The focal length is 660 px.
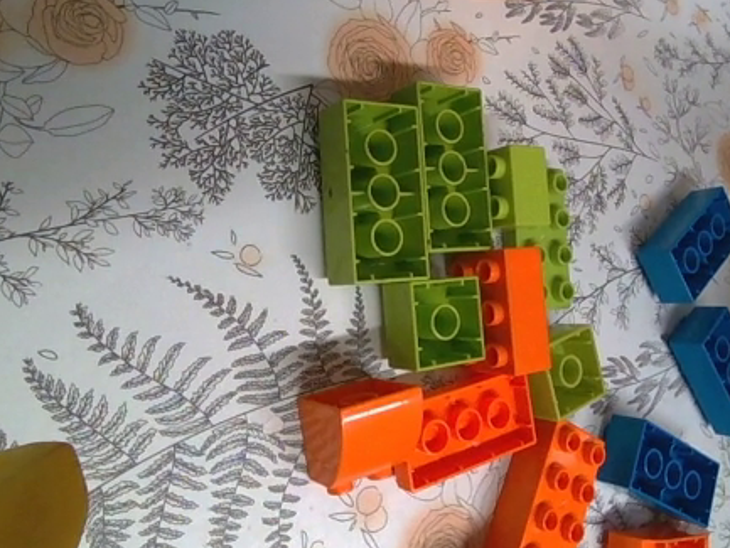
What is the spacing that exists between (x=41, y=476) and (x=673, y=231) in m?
0.31

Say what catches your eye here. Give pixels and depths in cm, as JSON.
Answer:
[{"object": "orange brick", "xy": [476, 412], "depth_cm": 25.8}]

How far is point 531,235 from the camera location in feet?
0.92

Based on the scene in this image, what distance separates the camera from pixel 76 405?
7.80 inches

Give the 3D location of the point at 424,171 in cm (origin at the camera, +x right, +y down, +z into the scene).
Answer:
(2.2, -3.7, 23.6)

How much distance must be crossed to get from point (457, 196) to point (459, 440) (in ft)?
0.31

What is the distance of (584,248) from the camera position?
0.31 metres

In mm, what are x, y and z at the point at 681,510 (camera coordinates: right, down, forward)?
(149, 111, 309)

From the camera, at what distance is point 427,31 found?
27.0cm

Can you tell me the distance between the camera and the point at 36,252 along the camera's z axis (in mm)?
194

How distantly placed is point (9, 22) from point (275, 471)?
16.3cm

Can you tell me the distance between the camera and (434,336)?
24.1cm

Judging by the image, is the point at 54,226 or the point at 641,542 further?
the point at 641,542

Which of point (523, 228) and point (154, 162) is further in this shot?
point (523, 228)

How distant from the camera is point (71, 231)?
19.9cm

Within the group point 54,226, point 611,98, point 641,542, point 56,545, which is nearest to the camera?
point 56,545

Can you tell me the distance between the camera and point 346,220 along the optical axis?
0.731 ft

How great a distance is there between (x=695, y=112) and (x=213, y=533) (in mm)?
334
